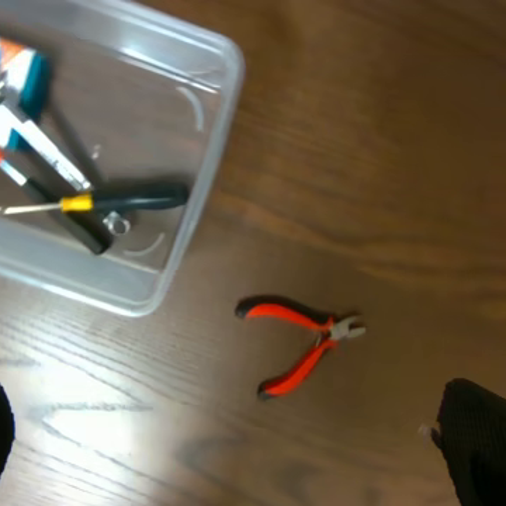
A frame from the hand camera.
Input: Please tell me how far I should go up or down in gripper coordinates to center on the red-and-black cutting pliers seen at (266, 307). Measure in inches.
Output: 5.3 inches down.
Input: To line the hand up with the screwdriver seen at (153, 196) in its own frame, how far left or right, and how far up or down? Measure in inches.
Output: 2.0 inches to the left, then 1.6 inches down.
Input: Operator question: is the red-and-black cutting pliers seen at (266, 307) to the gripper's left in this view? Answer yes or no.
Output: No.
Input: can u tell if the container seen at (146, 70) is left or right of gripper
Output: Left.
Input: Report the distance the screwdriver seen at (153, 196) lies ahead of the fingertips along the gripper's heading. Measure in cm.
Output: 27.5 centimeters.
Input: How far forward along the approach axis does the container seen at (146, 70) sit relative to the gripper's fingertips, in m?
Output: 0.328 meters.
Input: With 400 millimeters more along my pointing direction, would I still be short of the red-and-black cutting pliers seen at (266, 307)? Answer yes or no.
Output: No.
